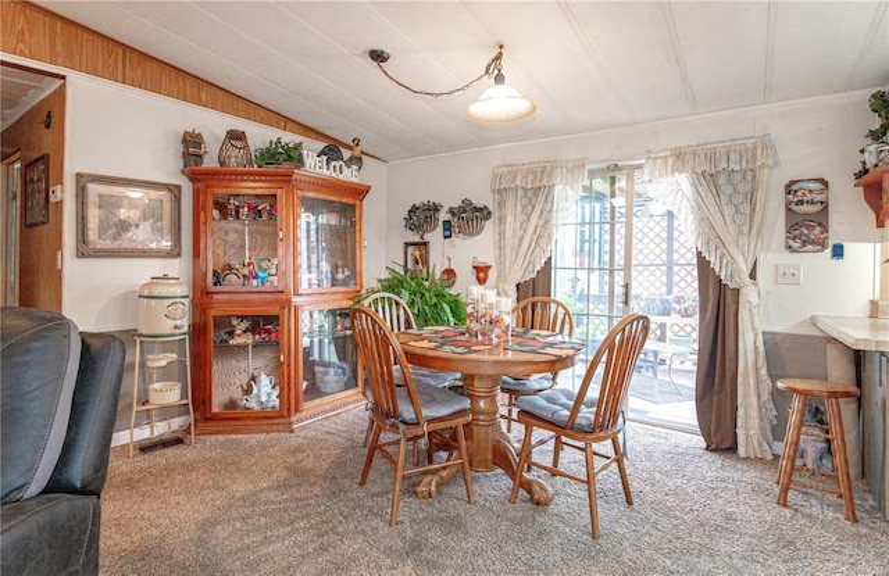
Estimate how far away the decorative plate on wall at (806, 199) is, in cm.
274.4
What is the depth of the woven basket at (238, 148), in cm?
314.5
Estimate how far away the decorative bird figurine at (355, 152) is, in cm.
374.4
